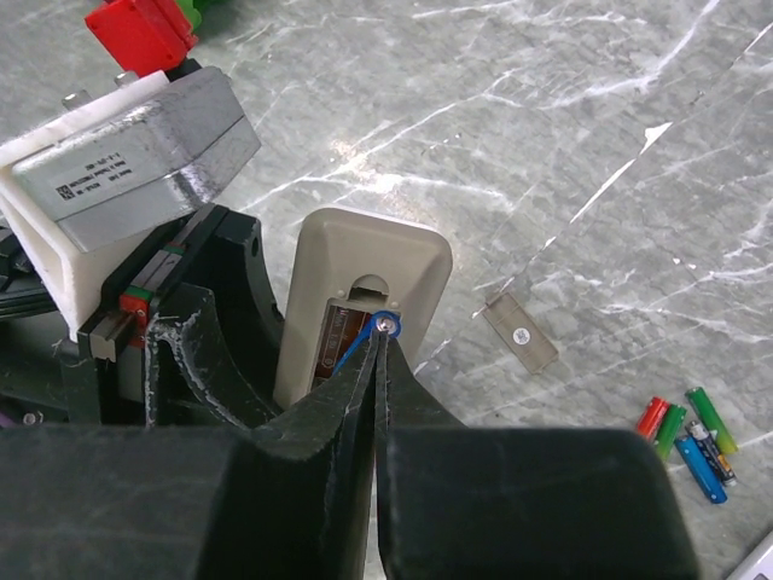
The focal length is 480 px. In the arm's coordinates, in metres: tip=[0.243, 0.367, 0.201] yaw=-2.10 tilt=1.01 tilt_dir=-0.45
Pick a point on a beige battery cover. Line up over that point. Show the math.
Beige battery cover: at (364, 265)
Going straight down, the gripper lands at: (425, 348)
Offset right in the image ≈ -0.004 m
Offset up in the image ≈ 0.024 m
Image right, in the arm's axes = (cos(yaw), sin(yaw)) = (cos(-2.10), sin(-2.10)) = (-0.505, -0.863)
Image up, in the arm's axes = (-sin(yaw), cos(yaw)) = (0.863, -0.505)
Move = offset right × image right + offset up × image up = -0.004 × (-0.505, -0.863) + 0.024 × (0.863, -0.505) = (0.023, -0.009) m
Target = tip + move = (0.243, 0.367) + (0.023, -0.009) = (0.266, 0.358) m
Distance to move = √(0.023² + (-0.009)²) = 0.025 m
Already lined up (within 0.02 m)? 0.025 ≥ 0.02, so no
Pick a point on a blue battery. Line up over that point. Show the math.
Blue battery: at (685, 446)
Going straight down, the gripper lands at: (425, 348)
Offset right in the image ≈ 0.166 m
Offset up in the image ≈ -0.063 m
Image right, in the arm's axes = (cos(yaw), sin(yaw)) = (cos(-2.10), sin(-2.10)) = (-0.505, -0.863)
Image up, in the arm's axes = (-sin(yaw), cos(yaw)) = (0.863, -0.505)
Move = offset right × image right + offset up × image up = 0.166 × (-0.505, -0.863) + (-0.063) × (0.863, -0.505) = (-0.138, -0.111) m
Target = tip + move = (0.243, 0.367) + (-0.138, -0.111) = (0.105, 0.256) m
Distance to move = √((-0.138)² + (-0.111)²) = 0.177 m
Already lined up (within 0.02 m)? 0.177 ≥ 0.02, so no
